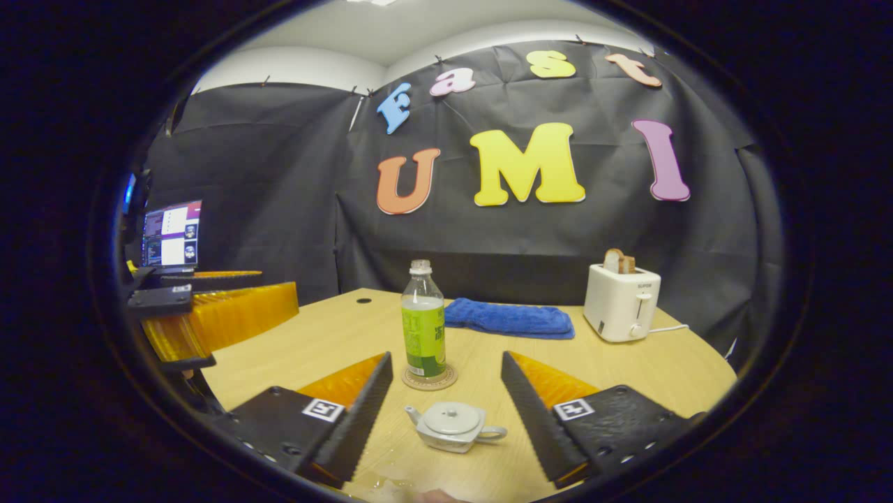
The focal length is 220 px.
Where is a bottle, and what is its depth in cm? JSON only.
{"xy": [423, 297], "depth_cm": 27.6}
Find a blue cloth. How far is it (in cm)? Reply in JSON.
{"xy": [510, 320], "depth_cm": 50.5}
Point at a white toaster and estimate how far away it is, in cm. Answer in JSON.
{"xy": [621, 294], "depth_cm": 32.5}
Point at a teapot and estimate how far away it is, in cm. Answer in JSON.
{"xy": [451, 427], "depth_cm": 13.1}
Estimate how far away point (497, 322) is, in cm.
50.3
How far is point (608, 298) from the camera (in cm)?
36.9
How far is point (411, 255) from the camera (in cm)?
82.5
